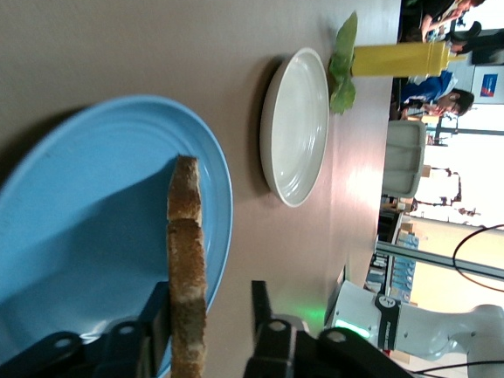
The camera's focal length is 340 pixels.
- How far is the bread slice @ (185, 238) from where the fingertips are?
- 3.5 centimetres.
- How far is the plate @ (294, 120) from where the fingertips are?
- 33.5 centimetres.
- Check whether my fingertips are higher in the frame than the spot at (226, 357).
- Yes.
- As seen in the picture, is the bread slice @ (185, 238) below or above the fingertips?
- Above.
